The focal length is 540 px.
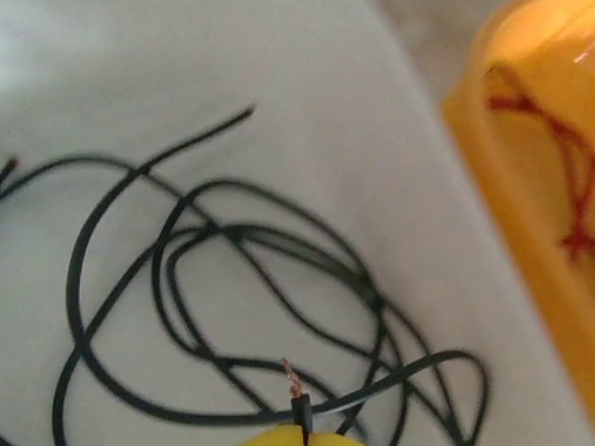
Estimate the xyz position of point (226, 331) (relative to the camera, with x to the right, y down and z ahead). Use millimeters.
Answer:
(-25, 39, 193)

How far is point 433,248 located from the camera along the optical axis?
0.585 feet

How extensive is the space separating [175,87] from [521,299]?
0.461 ft

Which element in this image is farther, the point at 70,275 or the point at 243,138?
the point at 243,138

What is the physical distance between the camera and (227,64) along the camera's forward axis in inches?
7.80

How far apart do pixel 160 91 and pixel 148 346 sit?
0.305ft

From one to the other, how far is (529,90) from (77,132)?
197 millimetres

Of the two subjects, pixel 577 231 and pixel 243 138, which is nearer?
pixel 243 138

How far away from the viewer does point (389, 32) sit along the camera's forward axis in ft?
0.56

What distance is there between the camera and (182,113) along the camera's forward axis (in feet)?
0.68

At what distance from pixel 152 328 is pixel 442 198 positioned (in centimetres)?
10.7

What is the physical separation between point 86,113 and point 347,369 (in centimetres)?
13.4

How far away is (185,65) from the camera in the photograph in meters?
0.20

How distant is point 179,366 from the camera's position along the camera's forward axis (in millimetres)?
185

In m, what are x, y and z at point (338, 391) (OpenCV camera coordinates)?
(0.015, 0.063, 0.197)

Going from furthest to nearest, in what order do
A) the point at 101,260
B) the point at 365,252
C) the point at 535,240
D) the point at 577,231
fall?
the point at 577,231 > the point at 365,252 > the point at 101,260 > the point at 535,240

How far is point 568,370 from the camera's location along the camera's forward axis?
0.580 feet

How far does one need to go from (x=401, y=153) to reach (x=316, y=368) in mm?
83

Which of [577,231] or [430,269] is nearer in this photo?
[430,269]

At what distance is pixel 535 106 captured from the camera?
9.80 inches

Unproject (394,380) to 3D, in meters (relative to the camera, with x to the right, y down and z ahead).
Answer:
(0.034, 0.055, 0.184)

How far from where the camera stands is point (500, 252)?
0.518 feet

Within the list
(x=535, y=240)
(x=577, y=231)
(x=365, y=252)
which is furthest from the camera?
(x=577, y=231)
